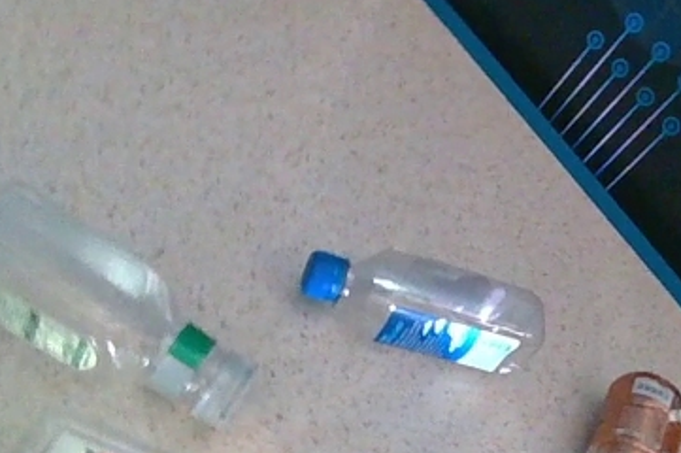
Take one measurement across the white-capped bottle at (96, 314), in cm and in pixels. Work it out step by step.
Real span ≈ 6.5 cm
Endpoints: (66, 364), (133, 255)
Span in the image = √((133 - 66)² + (364 - 255)²) = 128 px
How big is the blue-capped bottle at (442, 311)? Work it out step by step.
Real span ≈ 16.2 cm
Endpoints: (305, 274), (541, 338)
Span in the image = √((541 - 305)² + (338 - 274)²) = 245 px
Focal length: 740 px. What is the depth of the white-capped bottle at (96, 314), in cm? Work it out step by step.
Distance = focal length × real span / span in the image = 740 × 6.5 / 128 = 37.6 cm
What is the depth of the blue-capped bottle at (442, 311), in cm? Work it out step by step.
Distance = focal length × real span / span in the image = 740 × 16.2 / 245 = 48.9 cm
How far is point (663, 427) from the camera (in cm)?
49.8
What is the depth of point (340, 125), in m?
0.596
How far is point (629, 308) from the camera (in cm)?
64.3
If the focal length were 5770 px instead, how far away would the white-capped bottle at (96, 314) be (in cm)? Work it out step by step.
Distance = focal length × real span / span in the image = 5770 × 6.5 / 128 = 293.0 cm
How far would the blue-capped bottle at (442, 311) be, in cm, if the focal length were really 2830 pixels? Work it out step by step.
Distance = focal length × real span / span in the image = 2830 × 16.2 / 245 = 187.1 cm
